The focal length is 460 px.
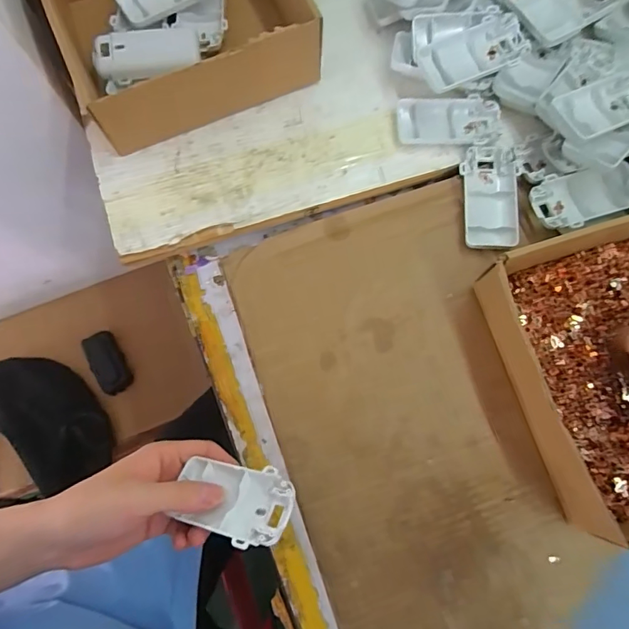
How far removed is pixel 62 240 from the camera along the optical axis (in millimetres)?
638

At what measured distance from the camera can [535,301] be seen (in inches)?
14.76

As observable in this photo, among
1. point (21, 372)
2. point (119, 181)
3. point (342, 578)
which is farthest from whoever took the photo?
point (21, 372)

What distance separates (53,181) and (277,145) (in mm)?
288

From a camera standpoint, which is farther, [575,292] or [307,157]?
[307,157]

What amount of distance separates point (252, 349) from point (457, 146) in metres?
0.26

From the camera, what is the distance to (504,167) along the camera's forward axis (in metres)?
0.41

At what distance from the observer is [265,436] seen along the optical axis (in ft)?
1.25

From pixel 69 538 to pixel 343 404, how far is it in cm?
21.3

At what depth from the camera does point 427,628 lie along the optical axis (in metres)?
0.34

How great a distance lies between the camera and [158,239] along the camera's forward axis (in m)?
0.40

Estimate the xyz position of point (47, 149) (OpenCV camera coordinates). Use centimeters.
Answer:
(-28.2, -17.4, 48.5)

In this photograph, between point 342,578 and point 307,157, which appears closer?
point 342,578

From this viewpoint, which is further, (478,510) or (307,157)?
(307,157)

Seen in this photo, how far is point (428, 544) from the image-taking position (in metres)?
0.36

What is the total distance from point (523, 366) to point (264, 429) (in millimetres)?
213

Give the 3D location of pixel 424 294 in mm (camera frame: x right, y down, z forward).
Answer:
(96, -17, 403)

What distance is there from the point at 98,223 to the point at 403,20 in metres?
0.46

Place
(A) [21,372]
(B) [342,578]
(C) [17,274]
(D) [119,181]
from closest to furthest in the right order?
(B) [342,578]
(D) [119,181]
(C) [17,274]
(A) [21,372]

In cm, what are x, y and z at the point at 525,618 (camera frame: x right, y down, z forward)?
(15.5, 22.3, 33.7)

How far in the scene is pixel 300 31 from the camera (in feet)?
1.24

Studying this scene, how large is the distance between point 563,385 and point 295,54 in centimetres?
34.8

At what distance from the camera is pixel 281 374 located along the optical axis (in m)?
0.39
